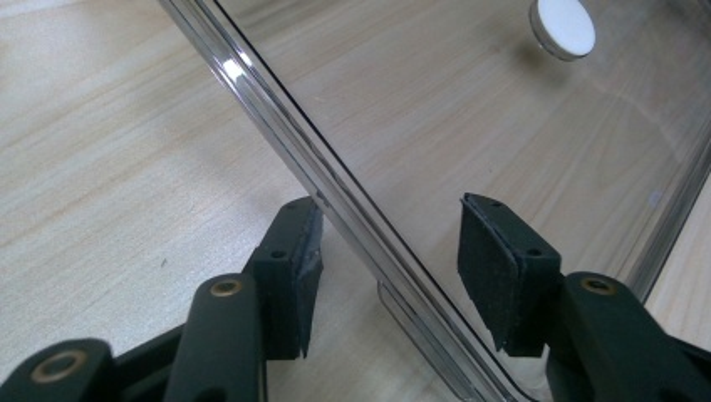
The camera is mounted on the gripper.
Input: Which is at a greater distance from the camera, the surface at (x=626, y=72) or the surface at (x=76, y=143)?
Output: surface at (x=626, y=72)
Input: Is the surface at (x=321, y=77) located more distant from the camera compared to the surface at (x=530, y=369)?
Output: yep
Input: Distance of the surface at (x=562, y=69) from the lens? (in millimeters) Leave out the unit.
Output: 194
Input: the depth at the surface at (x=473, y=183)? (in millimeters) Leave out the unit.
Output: 148
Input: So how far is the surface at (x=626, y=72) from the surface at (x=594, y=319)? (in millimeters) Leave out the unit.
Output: 212
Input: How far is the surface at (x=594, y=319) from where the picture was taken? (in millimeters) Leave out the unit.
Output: 57
